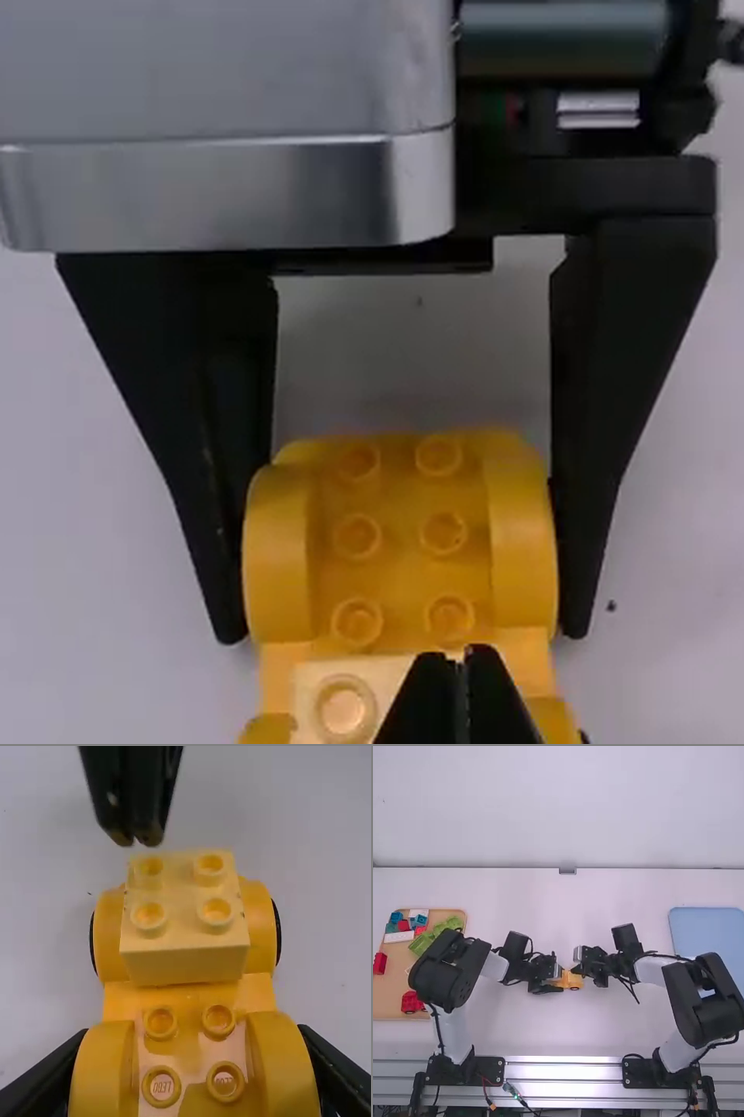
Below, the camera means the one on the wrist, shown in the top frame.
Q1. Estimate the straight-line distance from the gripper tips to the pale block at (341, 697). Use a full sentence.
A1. Measured from the fingertips, the pale block at (341, 697) is 1.9 inches away.

